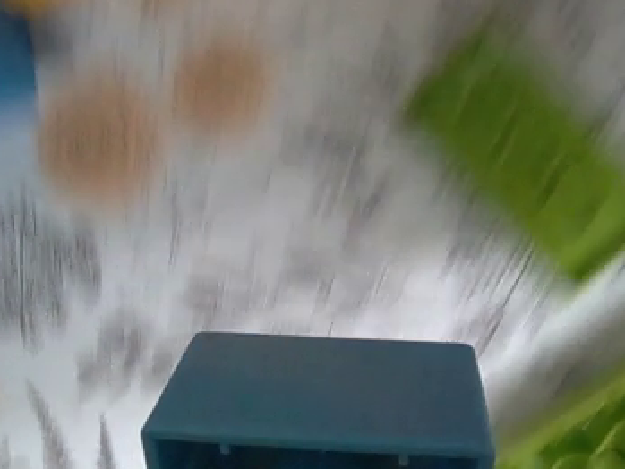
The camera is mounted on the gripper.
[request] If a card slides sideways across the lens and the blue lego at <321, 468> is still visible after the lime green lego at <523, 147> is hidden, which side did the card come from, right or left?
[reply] Right
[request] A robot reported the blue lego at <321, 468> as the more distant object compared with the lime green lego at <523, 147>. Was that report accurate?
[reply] No
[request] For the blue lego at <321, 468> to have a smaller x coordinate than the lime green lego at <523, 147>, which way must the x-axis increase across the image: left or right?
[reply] Right
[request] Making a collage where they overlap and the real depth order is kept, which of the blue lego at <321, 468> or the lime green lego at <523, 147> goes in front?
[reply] The blue lego
